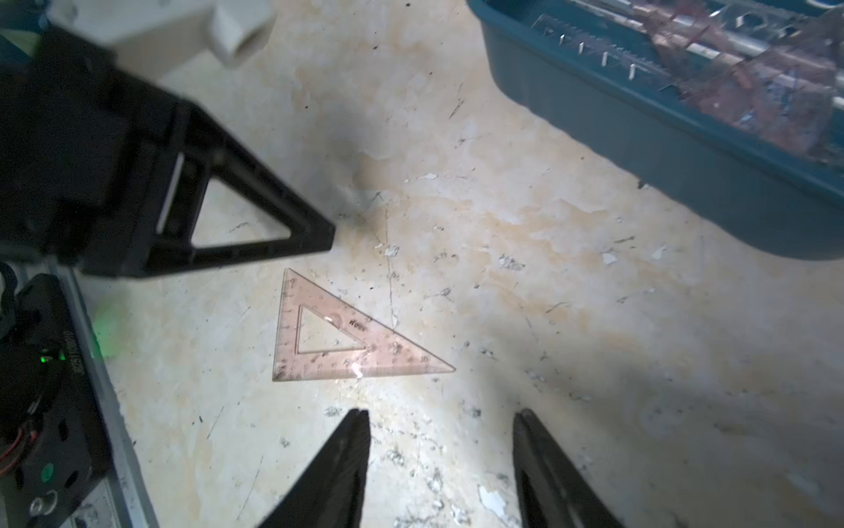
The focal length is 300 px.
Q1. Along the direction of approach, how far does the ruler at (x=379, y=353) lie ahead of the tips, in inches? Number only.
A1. 2.8

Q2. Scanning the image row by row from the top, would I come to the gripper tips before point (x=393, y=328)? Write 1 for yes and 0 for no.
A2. 0

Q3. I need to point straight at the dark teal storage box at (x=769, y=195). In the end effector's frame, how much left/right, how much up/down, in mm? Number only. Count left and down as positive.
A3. [-132, -56]

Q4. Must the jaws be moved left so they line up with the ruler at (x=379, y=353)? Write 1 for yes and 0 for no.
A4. 1

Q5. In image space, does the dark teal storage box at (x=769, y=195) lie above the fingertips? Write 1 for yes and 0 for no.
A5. 1

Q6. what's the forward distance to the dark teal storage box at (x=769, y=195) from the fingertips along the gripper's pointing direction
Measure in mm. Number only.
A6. 53

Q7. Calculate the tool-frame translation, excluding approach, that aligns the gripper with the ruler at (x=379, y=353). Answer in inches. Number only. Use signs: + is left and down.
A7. [1.3, 1.5]

